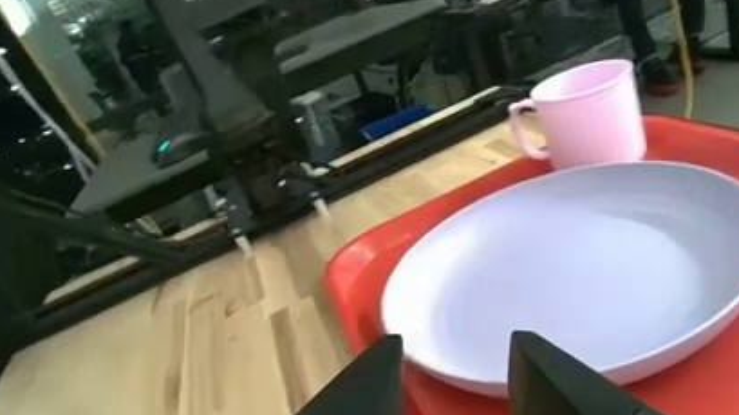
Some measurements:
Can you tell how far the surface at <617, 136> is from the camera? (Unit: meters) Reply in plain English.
The camera is 0.499 m from the surface at <617, 136>.
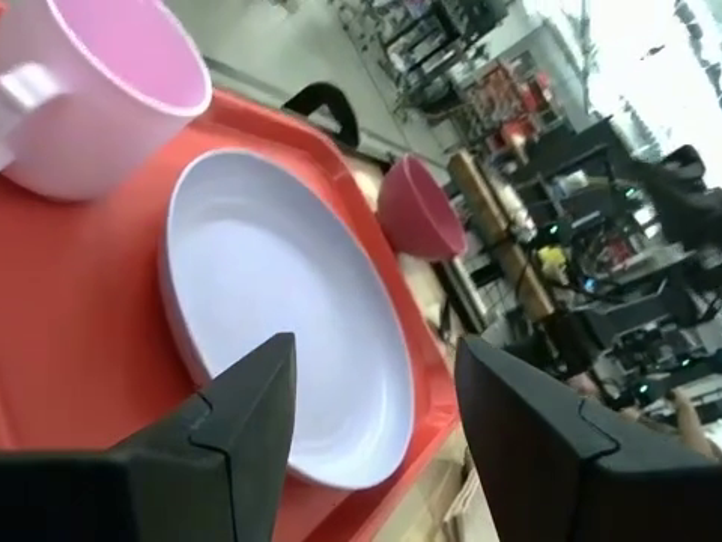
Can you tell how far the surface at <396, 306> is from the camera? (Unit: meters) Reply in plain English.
The camera is 0.560 m from the surface at <396, 306>.
